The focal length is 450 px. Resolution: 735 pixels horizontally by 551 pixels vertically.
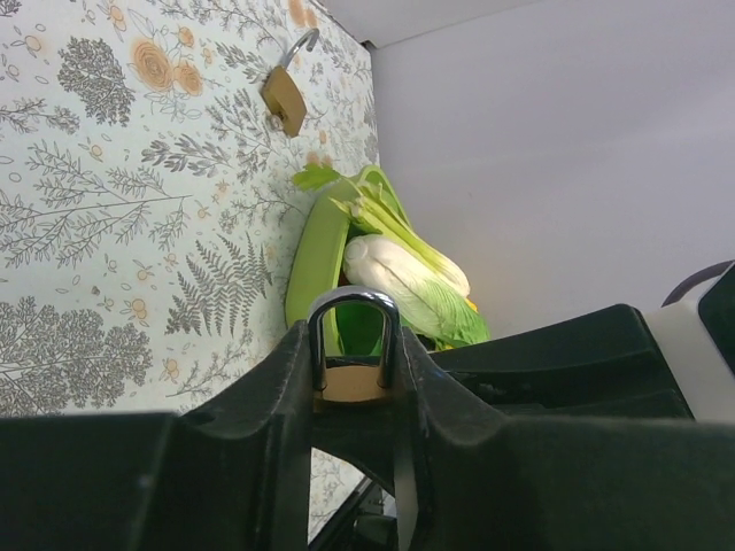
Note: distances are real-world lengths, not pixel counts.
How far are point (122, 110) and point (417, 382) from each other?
0.352m

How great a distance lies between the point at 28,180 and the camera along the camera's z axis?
0.280 metres

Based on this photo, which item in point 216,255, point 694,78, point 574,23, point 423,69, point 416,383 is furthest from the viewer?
point 423,69

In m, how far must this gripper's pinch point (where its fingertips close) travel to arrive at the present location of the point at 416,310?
0.405

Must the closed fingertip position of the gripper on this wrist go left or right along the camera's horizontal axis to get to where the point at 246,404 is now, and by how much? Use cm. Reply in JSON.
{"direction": "left", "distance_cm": 1.9}

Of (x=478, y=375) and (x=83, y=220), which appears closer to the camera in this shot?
(x=478, y=375)

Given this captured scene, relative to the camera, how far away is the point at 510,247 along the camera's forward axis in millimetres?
792

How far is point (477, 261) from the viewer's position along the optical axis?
816 millimetres

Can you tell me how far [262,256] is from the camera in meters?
0.495

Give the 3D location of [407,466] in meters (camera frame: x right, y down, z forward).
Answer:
(0.009, 0.037, 0.088)

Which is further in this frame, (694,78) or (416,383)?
(694,78)

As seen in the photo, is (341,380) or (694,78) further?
(694,78)

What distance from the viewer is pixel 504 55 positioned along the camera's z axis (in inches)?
29.96

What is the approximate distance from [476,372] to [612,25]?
0.773 meters

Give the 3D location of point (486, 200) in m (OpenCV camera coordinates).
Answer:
(0.227, -0.141, 0.799)

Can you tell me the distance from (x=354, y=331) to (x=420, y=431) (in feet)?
1.390

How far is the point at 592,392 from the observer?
6.48 inches

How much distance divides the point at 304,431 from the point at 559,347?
105 mm

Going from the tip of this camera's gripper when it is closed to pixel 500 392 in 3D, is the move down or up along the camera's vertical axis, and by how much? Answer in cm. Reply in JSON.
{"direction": "down", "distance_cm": 2.4}

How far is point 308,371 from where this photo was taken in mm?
113

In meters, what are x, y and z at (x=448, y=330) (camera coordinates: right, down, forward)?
(0.120, 0.067, 0.601)

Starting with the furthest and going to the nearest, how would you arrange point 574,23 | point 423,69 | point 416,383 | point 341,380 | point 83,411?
point 423,69 → point 574,23 → point 83,411 → point 341,380 → point 416,383

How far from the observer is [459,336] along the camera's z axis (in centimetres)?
62.5

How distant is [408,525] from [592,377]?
0.108 meters

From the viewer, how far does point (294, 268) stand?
53.1 centimetres

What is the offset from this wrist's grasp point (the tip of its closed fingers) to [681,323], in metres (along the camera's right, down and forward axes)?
(0.119, -0.002, 0.013)

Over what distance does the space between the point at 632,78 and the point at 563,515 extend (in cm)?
84.6
